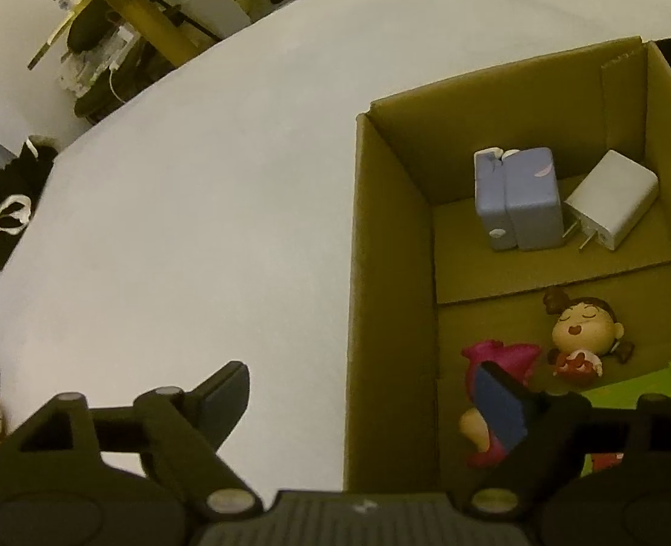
**Question:** Checking: how far is the cardboard box at (386,281) from my camera right now?
**Answer:** 19.7 centimetres

**Question:** Estimate how far from the lens the white plug adapter at (611,199) is.
**Answer:** 19.6 centimetres

**Question:** What depth would a depth sensor at the camera report for point (466,294)?
**Answer:** 24.2 centimetres

**Question:** Depth reading at point (466,421)?
**Answer:** 19.8 centimetres

